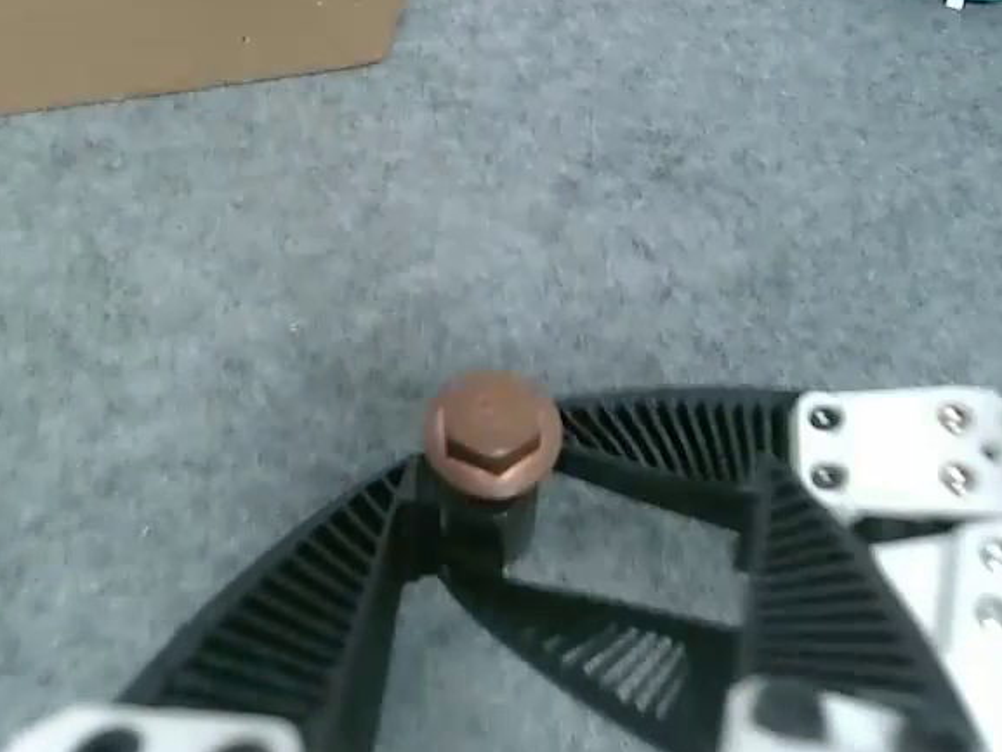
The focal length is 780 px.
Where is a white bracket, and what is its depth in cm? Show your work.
Pixel: (910, 448)
Endpoints: (916, 388), (922, 520)
Apparent size = √((922 − 916)² + (520 − 388)²) = 132 px
Physical size ≈ 2.1 cm
Depth = focal length × physical size ÷ apparent size = 780 × 2.1 ÷ 132 = 12.4 cm
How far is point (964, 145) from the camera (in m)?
0.485
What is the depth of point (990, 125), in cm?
50.7
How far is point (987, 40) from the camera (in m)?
0.565
